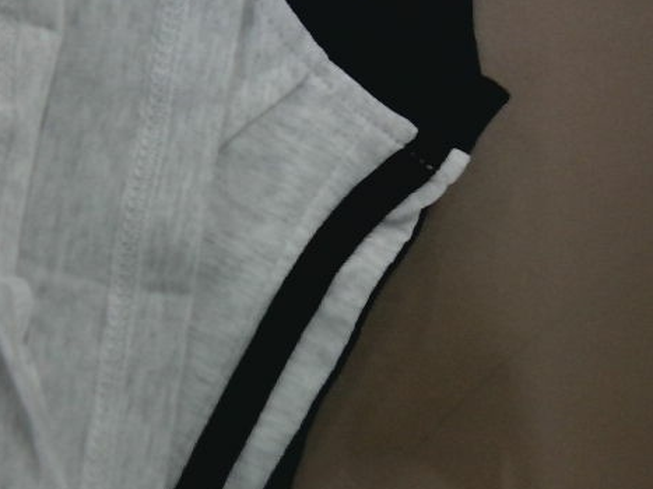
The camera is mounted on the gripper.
Is the camera more than 0.37 m away from the surface at [312, 444]?
No
camera to the surface at [339, 457] distance pls
About 0.178 m
Estimate the distance between the camera and the surface at [580, 280].
About 0.185 m
What's the length of the vector from the surface at [312, 444] to the surface at [371, 264]?
About 0.052 m
